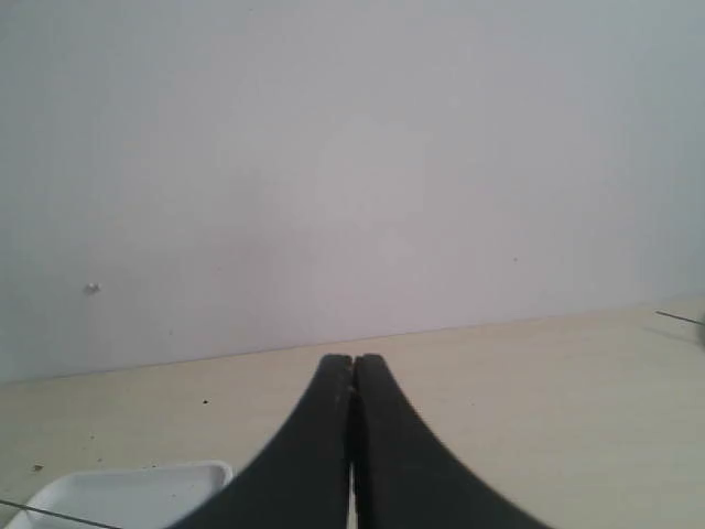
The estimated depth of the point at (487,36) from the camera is 57.0 cm.
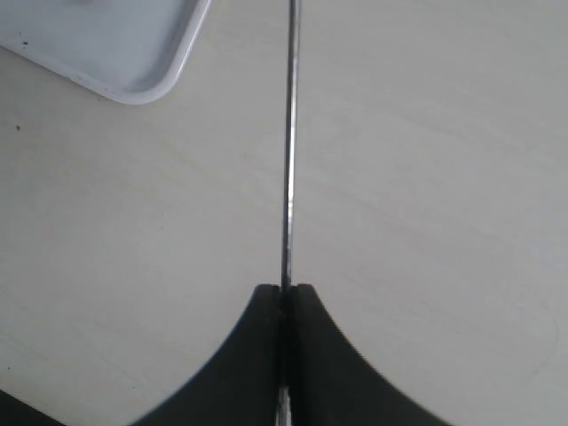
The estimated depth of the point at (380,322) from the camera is 25.0 cm.
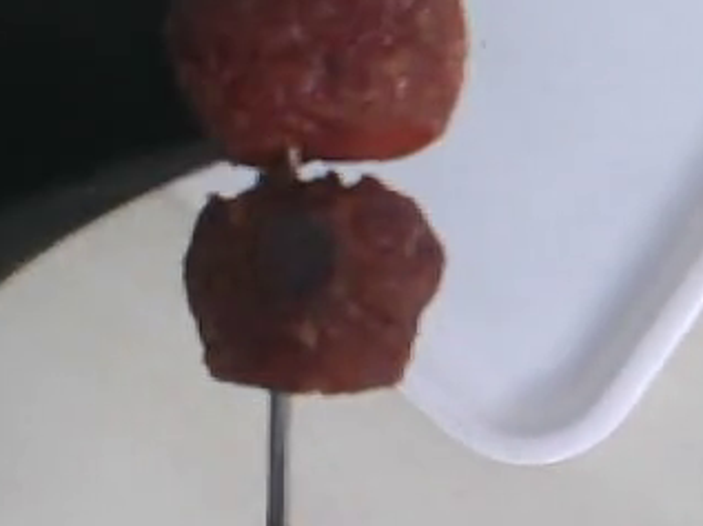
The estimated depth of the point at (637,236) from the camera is 24.5 cm.
